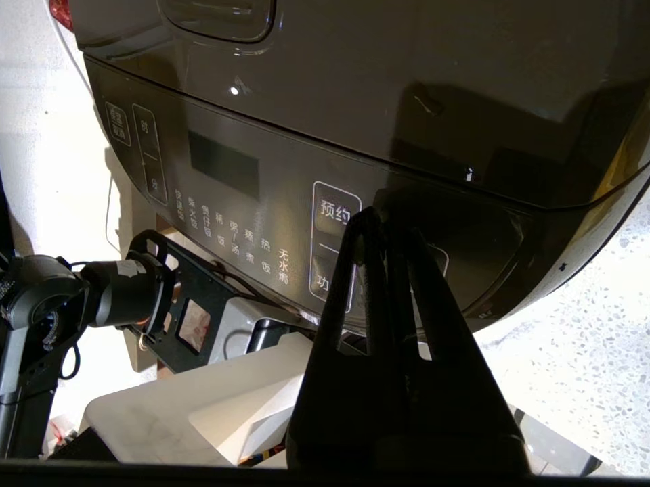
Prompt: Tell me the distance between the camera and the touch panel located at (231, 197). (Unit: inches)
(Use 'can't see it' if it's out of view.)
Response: 6.9 in

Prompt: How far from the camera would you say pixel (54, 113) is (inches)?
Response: 30.6 in

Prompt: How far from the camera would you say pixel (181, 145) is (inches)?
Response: 7.3 in

